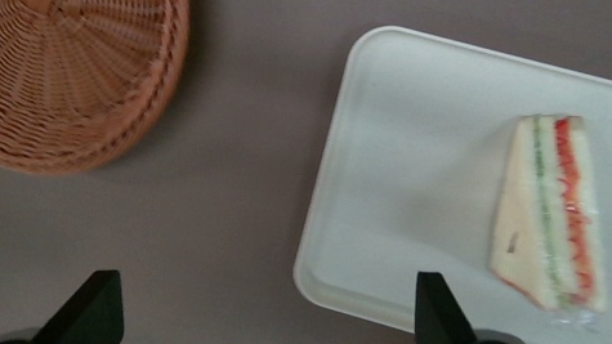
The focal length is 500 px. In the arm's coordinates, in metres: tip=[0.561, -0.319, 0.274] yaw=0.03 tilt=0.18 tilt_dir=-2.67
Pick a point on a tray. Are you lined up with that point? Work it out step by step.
Tray: at (410, 175)
Spot straight below the gripper: (345, 104)
Gap right in the image ~ 0.055 m
Gap up in the image ~ -0.063 m
Image right, in the arm's axes = (cos(yaw), sin(yaw)) = (cos(0.03), sin(0.03)) = (1.000, 0.030)
Image up, in the arm's axes = (-sin(yaw), cos(yaw)) = (-0.030, 1.000)
Move = gap right * image right + gap up * image up = 0.055 * (1.000, 0.030) + (-0.063) * (-0.030, 1.000) = (0.057, -0.061) m
Target = tip + move = (0.561, -0.319) + (0.057, -0.061) = (0.618, -0.380) m
Distance to move = sqrt(0.057**2 + (-0.061)**2) = 0.083 m
Lined up (within 0.02 m)? 0.083 >= 0.02, so no
